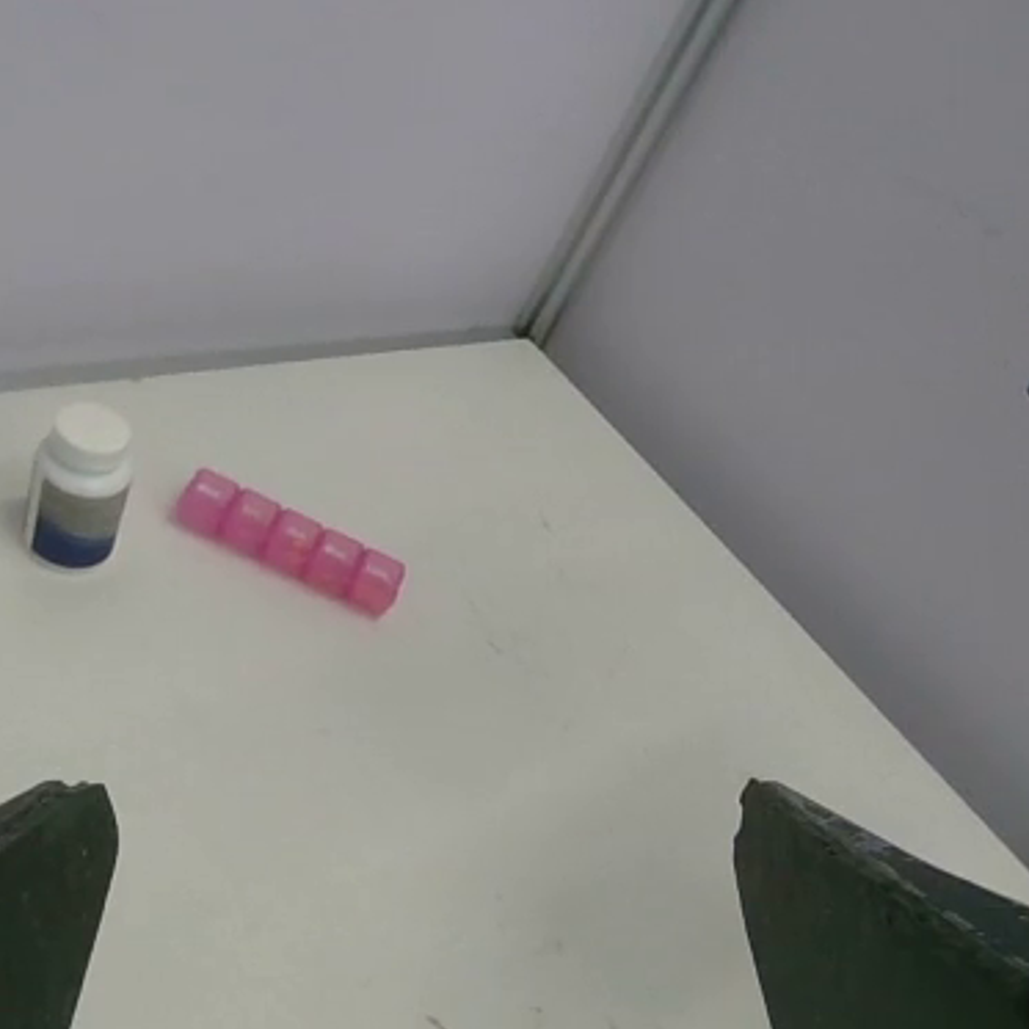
What does the small round cap at (92, 437) measure across? Measure in mm. Leave out the unit. -> 36
For this image, determine the depth of the pink organiser. Measure in mm. Leave out the unit. -> 664
